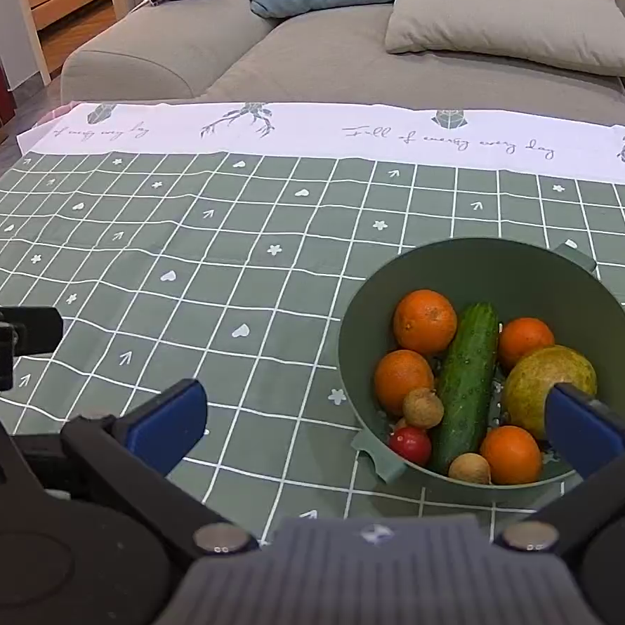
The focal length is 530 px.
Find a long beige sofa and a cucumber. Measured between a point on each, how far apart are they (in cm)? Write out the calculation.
Long beige sofa: at (456, 69), depth ≈ 78.5 cm
Cucumber: at (467, 385), depth ≈ 33.6 cm
Gap across the image ≈ 38.8 cm
Depth gap = 78.5 - 33.6 = 44.9 cm
Straight-line distance = √(gap across the image² + depth gap²) = √(38.8² + 44.9²) = 59.3 cm
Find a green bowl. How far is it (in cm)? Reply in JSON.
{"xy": [527, 265], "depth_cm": 37.7}
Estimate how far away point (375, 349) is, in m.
0.358
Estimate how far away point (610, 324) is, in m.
0.332
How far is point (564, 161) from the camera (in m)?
0.601
